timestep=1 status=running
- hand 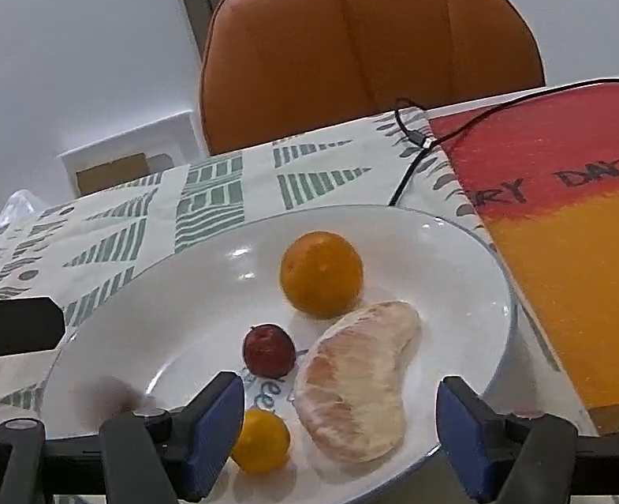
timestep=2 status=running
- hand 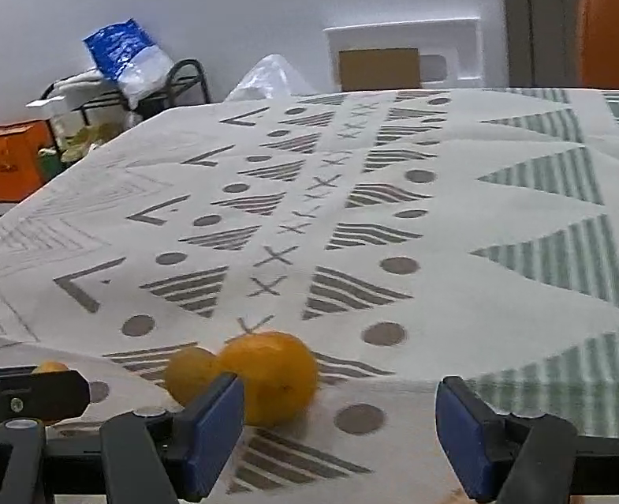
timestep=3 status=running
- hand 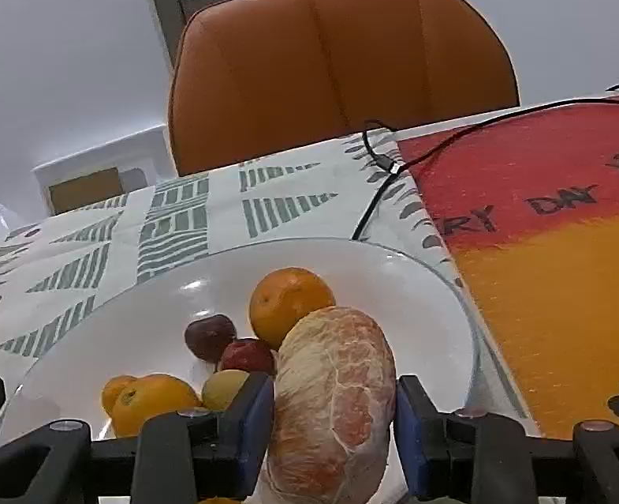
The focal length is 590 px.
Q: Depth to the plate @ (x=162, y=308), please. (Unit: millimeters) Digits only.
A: 308
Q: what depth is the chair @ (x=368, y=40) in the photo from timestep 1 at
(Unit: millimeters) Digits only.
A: 810
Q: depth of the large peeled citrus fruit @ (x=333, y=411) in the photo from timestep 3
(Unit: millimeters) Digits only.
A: 125
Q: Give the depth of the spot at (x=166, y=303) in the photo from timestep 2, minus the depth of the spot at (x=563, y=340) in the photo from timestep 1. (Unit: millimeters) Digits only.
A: 53
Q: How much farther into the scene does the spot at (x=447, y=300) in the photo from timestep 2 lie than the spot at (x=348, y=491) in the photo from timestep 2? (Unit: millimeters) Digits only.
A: 72
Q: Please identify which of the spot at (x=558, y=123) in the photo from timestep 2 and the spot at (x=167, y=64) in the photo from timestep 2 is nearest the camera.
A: spot at (x=558, y=123) in the photo from timestep 2
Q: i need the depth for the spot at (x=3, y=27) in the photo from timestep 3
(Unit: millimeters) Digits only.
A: 1552
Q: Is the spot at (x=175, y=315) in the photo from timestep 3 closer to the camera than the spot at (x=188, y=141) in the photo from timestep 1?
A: Yes.
